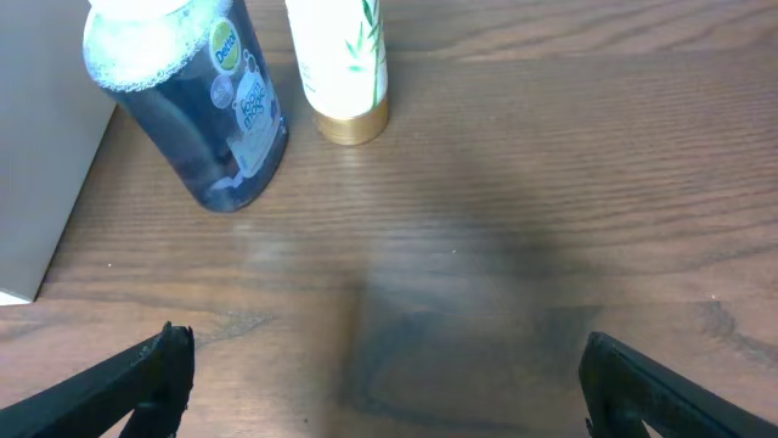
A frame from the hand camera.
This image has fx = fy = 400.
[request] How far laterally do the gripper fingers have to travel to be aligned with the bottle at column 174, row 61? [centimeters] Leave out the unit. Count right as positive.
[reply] -8.2
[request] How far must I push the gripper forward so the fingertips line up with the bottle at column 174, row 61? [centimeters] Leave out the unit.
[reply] 9.0
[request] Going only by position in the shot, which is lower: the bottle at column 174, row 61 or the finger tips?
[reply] the finger tips
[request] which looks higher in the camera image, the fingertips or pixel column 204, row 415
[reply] the fingertips
